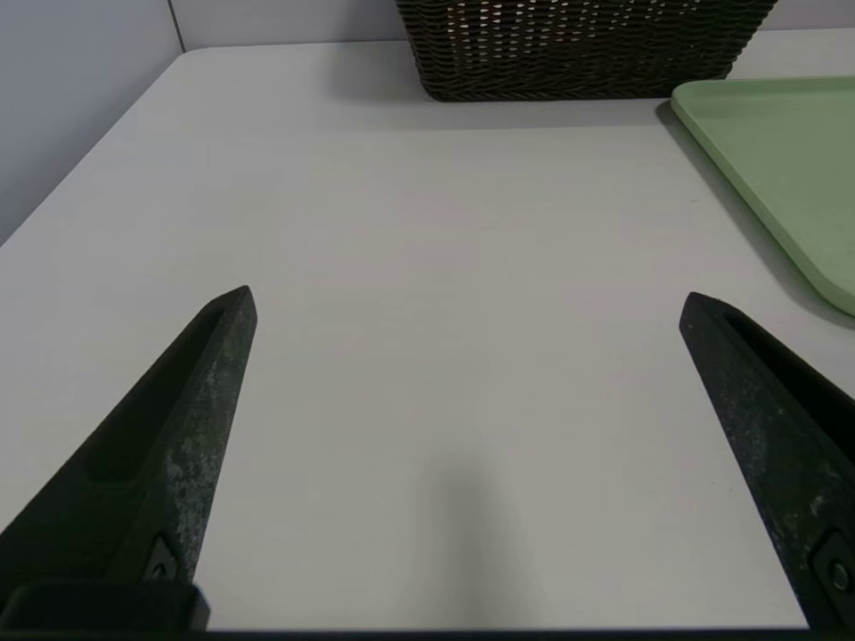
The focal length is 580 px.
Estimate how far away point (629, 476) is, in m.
0.204
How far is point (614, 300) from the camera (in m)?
0.273
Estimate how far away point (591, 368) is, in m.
0.242
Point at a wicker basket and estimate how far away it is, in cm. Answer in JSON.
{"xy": [503, 50], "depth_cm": 41.2}
